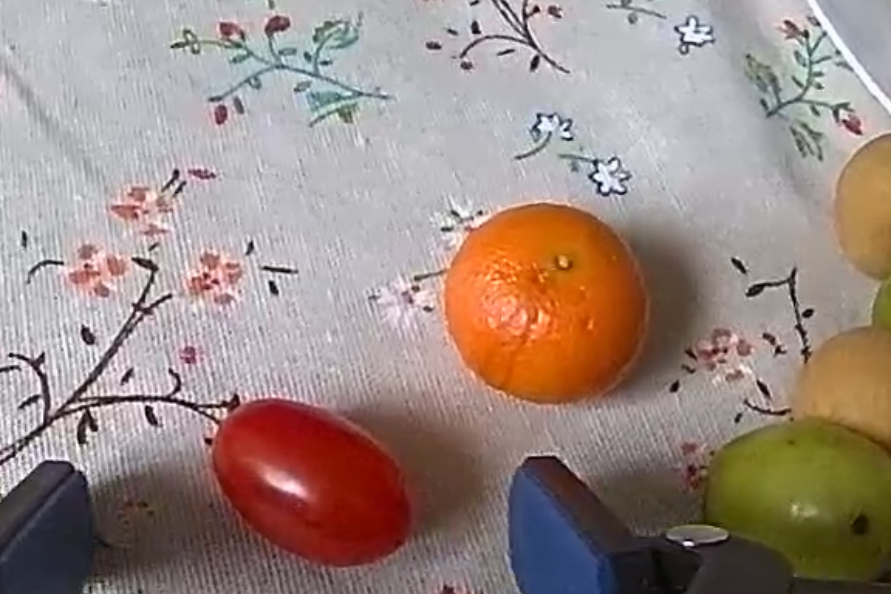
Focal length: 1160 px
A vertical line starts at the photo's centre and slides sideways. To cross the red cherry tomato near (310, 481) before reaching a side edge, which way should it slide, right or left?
left
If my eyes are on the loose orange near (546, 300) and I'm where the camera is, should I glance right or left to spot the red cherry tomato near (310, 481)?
left
